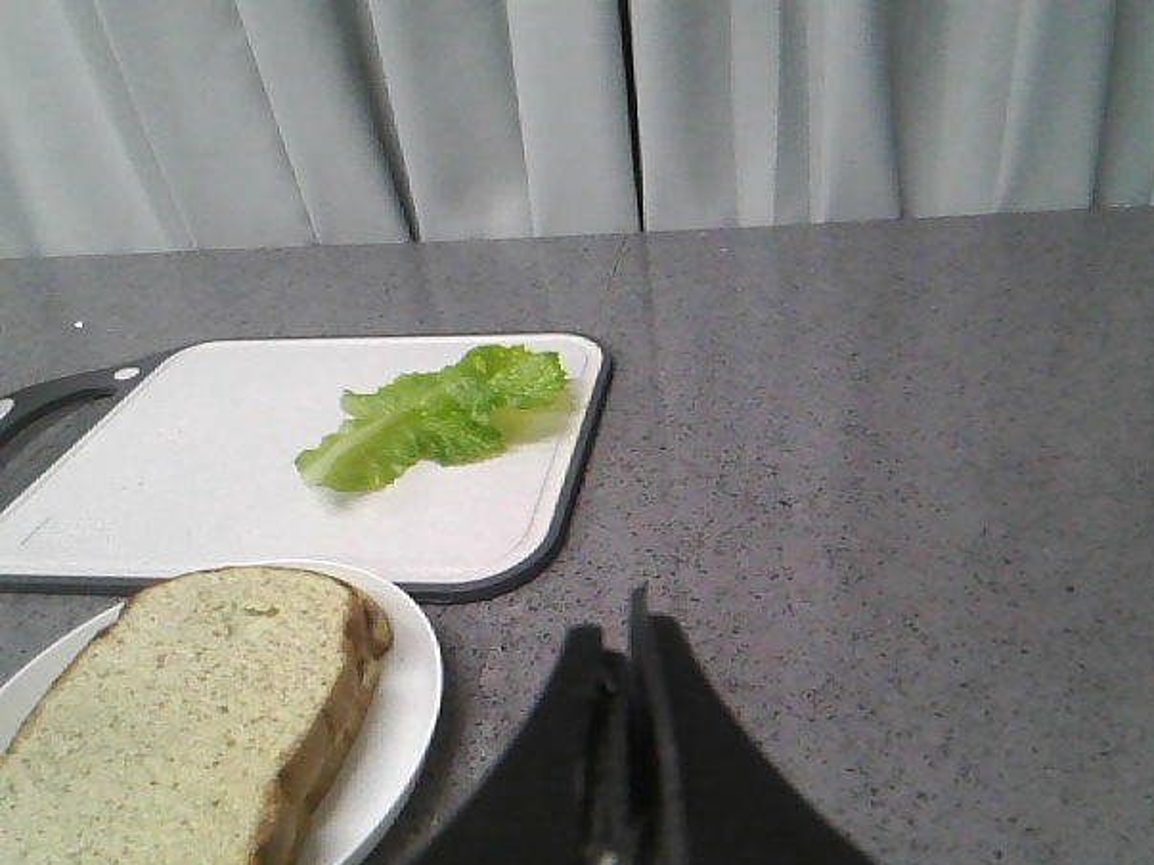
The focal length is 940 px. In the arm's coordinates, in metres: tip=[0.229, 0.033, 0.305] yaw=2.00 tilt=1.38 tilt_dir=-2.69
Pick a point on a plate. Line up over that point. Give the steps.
Plate: pixel (397, 720)
Where the gripper would land: below the image
Gap right in the image ≈ -0.107 m
Gap up in the image ≈ 0.161 m
Image right, in the arm's axes = (cos(yaw), sin(yaw)) = (cos(2.00), sin(2.00)) = (-0.416, 0.909)
Image up, in the arm's axes = (-sin(yaw), cos(yaw)) = (-0.909, -0.416)
Move = gap right · image right + gap up · image up = -0.107 · (-0.416, 0.909) + 0.161 · (-0.909, -0.416) = (-0.102, -0.164) m
Target = tip + move = (0.229, 0.033) + (-0.102, -0.164) = (0.127, -0.131) m
Length of the move = √((-0.102)² + (-0.164)²) = 0.193 m
Lined up before the move (within 0.02 m)? 0.193 ≥ 0.02, so no
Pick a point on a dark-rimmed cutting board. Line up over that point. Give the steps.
Dark-rimmed cutting board: pixel (230, 479)
Where the gripper would land: below the image
Gap right in the image ≈ -0.234 m
Gap up in the image ≈ 0.341 m
Image right, in the arm's axes = (cos(yaw), sin(yaw)) = (cos(2.00), sin(2.00)) = (-0.416, 0.909)
Image up, in the arm's axes = (-sin(yaw), cos(yaw)) = (-0.909, -0.416)
Move = gap right · image right + gap up · image up = -0.234 · (-0.416, 0.909) + 0.341 · (-0.909, -0.416) = (-0.213, -0.355) m
Target = tip + move = (0.229, 0.033) + (-0.213, -0.355) = (0.016, -0.322) m
Length of the move = √((-0.213)² + (-0.355)²) = 0.414 m
Lined up before the move (within 0.02 m)? 0.414 ≥ 0.02, so no
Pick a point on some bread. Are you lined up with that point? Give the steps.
Bread: pixel (180, 720)
Where the gripper would land: below the image
Gap right in the image ≈ -0.172 m
Gap up in the image ≈ 0.145 m
Image right, in the arm's axes = (cos(yaw), sin(yaw)) = (cos(2.00), sin(2.00)) = (-0.416, 0.909)
Image up, in the arm's axes = (-sin(yaw), cos(yaw)) = (-0.909, -0.416)
Move = gap right · image right + gap up · image up = -0.172 · (-0.416, 0.909) + 0.145 · (-0.909, -0.416) = (-0.060, -0.217) m
Target = tip + move = (0.229, 0.033) + (-0.060, -0.217) = (0.169, -0.184) m
Length of the move = √((-0.060)² + (-0.217)²) = 0.225 m
Lined up (within 0.02 m)? 0.225 ≥ 0.02, so no
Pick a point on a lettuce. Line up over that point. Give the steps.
Lettuce: pixel (443, 414)
Where the gripper would land: below the image
Gap right in the image ≈ -0.117 m
Gap up in the image ≈ 0.362 m
Image right, in the arm's axes = (cos(yaw), sin(yaw)) = (cos(2.00), sin(2.00)) = (-0.416, 0.909)
Image up, in the arm's axes = (-sin(yaw), cos(yaw)) = (-0.909, -0.416)
Move = gap right · image right + gap up · image up = -0.117 · (-0.416, 0.909) + 0.362 · (-0.909, -0.416) = (-0.280, -0.257) m
Target = tip + move = (0.229, 0.033) + (-0.280, -0.257) = (-0.051, -0.224) m
Length of the move = √((-0.280)² + (-0.257)²) = 0.380 m
Lined up before the move (within 0.02 m)? 0.380 ≥ 0.02, so no
